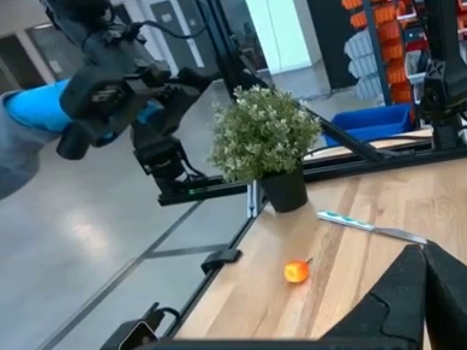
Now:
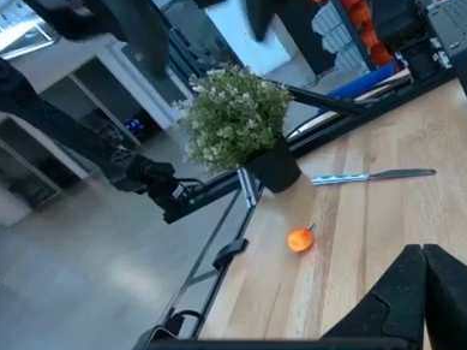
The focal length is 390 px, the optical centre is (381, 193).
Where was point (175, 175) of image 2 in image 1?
[185, 161]
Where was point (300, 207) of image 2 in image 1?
[300, 236]
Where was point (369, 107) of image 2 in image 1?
[386, 158]
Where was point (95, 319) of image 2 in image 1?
[36, 264]
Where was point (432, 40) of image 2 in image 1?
[463, 119]
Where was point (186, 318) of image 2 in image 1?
[166, 315]
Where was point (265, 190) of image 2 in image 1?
[269, 206]
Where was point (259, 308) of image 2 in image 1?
[242, 327]
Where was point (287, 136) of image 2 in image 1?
[301, 158]
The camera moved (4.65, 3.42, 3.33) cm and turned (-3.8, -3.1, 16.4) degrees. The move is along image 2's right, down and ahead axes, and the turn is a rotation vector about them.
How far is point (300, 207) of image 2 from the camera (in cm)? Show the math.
In image 1: (300, 236)
Lens distortion: small
Corrected for the turn = (300, 236) rotated by (3.8, 3.1, -16.4) degrees = (333, 228)
Disparity in x = 333 - 300 = 33 px
Pixels from centre = 333 - 381 = -48 px
Depth = (focal length × move right - pixels from centre × move ahead) / disparity = (390 × 4.65 - (-48) × 3.33) / 33 = (1813.5 - (-159.84)) / 33 = 1973.34 / 33 = 59.8 cm
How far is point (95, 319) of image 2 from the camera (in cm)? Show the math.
In image 1: (36, 264)
Lens distortion: too large to triangulate
Depth by eye ≈ 272.3 cm
